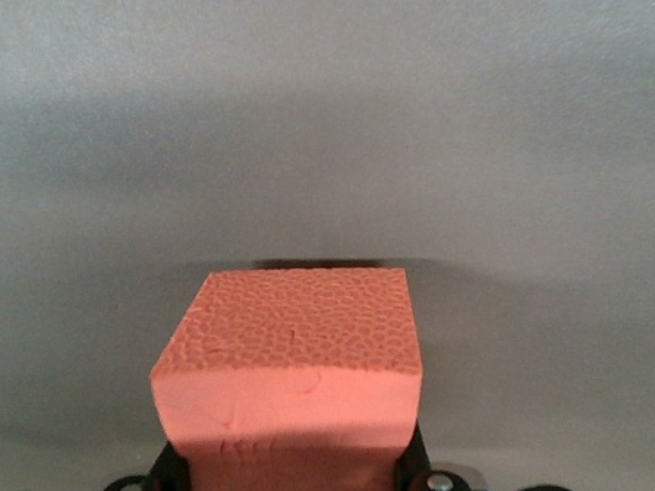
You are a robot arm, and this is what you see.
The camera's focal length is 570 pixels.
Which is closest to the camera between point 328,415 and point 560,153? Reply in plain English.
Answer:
Point 328,415 is nearer the lens.
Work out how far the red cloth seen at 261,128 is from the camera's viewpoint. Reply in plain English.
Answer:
This image doesn't seem to have a red cloth in it.
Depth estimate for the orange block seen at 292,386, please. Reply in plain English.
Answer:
The depth is 0.123m.
